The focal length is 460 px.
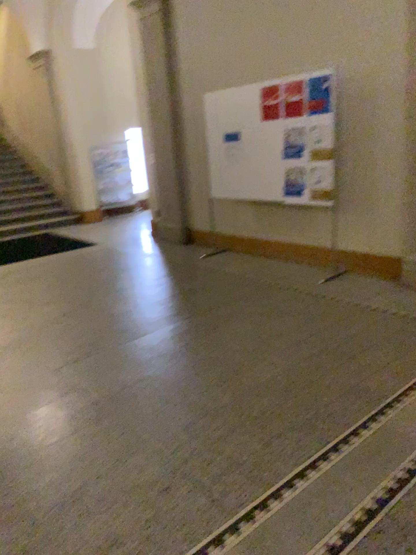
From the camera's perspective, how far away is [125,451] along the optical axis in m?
2.24

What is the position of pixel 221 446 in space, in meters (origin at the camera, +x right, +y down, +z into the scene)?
(0.07, 0.85, 2.21)

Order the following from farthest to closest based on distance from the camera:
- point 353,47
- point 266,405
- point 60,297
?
point 60,297 > point 353,47 > point 266,405

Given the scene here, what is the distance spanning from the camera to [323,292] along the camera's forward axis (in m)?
4.22

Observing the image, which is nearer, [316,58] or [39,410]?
[39,410]

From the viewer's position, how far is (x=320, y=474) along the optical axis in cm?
196

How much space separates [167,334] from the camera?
3.58 metres

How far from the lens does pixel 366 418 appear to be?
229 centimetres

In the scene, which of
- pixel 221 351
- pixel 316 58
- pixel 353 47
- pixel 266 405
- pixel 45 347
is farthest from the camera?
pixel 316 58

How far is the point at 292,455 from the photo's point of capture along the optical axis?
211 cm

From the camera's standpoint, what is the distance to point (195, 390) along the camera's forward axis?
2729 mm

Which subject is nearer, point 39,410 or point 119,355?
point 39,410

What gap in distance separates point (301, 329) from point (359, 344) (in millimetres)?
469

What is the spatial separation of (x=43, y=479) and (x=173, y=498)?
2.10 feet

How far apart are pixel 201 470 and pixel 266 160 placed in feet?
11.8

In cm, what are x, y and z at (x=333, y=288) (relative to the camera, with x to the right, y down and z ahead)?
(119, 16, 431)

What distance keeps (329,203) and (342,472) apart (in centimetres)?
303

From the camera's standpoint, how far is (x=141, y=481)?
6.64ft

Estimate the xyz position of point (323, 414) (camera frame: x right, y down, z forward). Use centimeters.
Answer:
(61, 75, 240)

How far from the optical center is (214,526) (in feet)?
5.65

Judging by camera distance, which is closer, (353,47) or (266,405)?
(266,405)

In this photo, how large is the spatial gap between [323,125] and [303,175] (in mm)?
513

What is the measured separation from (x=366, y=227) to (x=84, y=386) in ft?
9.91
